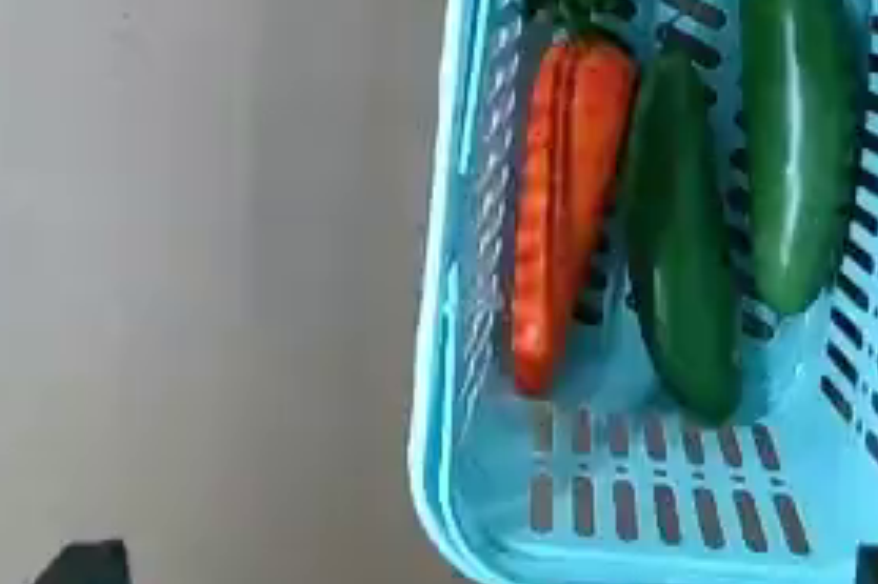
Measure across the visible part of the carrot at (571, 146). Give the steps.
True size ~ 4.1 cm
Edge pixels: (524, 145), (619, 149)
Size in the image = sqrt((619 - 524)**2 + (149 - 145)**2) = 95 px
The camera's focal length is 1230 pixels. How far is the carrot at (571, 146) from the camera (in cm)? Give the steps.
Distance = focal length * true size / size in the image = 1230 * 4.1 / 95 = 53.1 cm
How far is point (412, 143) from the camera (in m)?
0.568
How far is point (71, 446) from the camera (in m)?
0.588
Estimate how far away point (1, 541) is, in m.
0.595
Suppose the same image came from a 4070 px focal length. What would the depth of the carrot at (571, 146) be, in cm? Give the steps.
Distance = focal length * true size / size in the image = 4070 * 4.1 / 95 = 175.7 cm
